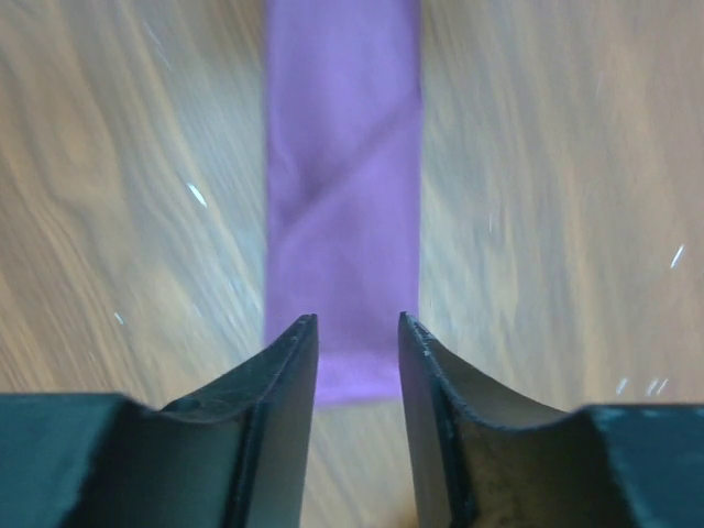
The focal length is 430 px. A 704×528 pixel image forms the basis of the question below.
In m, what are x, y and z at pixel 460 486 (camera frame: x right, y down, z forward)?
(0.014, 0.031, 0.061)

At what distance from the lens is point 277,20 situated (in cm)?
22.9

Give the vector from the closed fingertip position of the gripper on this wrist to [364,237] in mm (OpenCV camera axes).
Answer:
(4, -37, 101)

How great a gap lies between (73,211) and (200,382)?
123 millimetres

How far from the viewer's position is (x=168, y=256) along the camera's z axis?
25.0 centimetres

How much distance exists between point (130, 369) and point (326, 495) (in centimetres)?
14.7

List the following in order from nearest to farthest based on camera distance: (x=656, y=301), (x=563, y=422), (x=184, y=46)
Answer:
(x=563, y=422), (x=184, y=46), (x=656, y=301)

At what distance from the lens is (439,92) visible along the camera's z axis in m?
0.24

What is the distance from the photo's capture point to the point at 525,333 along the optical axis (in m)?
0.26

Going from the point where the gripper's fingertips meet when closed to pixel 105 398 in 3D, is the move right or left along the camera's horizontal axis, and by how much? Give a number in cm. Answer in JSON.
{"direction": "left", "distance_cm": 1.9}

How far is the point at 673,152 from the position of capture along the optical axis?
24.5cm

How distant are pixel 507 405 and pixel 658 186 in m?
0.24

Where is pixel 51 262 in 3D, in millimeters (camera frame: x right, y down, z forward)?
(-181, -5, 250)

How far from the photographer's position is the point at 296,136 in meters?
0.24

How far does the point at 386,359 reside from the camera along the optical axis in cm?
26.3

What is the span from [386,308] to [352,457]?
3.93 inches

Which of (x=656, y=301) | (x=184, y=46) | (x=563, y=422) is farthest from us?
(x=656, y=301)

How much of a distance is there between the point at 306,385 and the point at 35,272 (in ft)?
0.74

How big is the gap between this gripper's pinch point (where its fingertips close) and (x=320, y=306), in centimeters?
11.0

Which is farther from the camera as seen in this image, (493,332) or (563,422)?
(493,332)

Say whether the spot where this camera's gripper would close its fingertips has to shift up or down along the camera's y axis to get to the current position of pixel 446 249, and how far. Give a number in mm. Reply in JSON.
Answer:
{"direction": "up", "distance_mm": 31}

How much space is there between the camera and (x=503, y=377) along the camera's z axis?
26.7cm

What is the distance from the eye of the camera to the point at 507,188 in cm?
24.7

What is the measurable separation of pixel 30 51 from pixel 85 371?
18.2cm

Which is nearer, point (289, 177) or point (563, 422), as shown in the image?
point (563, 422)

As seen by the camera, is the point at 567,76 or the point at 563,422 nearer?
the point at 563,422

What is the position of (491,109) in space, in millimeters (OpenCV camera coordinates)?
(72, -90, 239)
